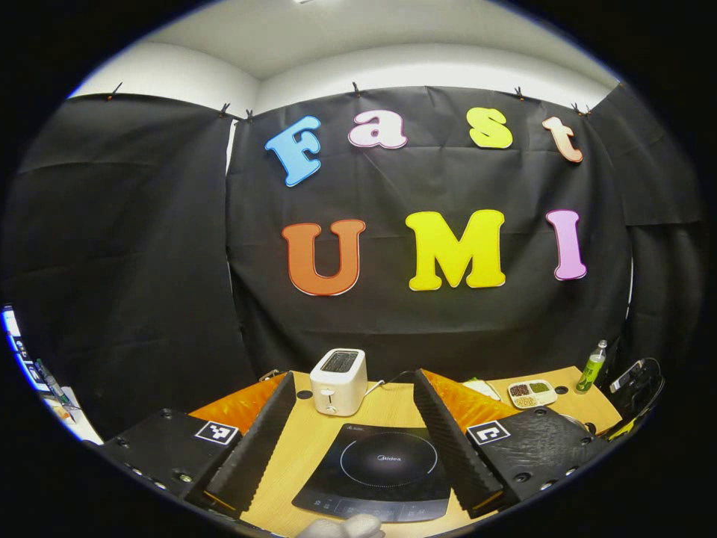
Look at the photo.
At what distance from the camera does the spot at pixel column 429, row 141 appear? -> Approximately 72.5 centimetres.
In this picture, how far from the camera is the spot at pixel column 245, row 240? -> Depth: 85.6 centimetres.
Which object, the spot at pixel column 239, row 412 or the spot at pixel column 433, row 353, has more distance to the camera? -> The spot at pixel column 433, row 353 is the more distant one.
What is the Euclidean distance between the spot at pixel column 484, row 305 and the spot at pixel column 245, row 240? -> Around 92.0 centimetres.
